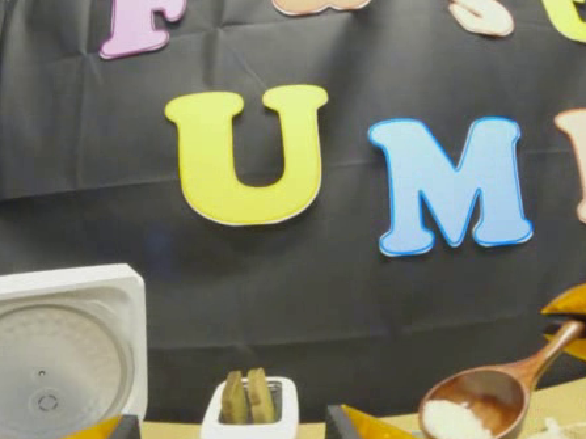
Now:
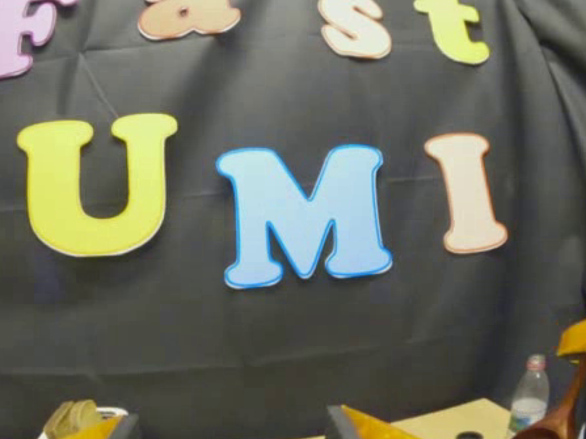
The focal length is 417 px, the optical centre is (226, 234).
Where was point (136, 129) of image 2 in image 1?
[288, 99]
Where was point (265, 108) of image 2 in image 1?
[407, 81]
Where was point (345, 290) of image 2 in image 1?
[491, 258]
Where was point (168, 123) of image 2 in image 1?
[319, 94]
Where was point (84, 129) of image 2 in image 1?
[234, 99]
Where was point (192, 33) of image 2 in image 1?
[328, 9]
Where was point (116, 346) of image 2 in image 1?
[270, 316]
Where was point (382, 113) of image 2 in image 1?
[514, 88]
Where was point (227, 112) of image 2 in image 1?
[371, 84]
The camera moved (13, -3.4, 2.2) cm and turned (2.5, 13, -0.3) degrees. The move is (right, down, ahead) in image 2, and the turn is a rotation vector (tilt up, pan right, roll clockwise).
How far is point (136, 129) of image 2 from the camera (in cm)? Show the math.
Match in image 1: (288, 99)
Lens distortion: too large to triangulate
Depth ≈ 87.1 cm
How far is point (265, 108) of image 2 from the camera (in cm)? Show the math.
Match in image 1: (407, 81)
Lens distortion: too large to triangulate
Depth ≈ 88.9 cm
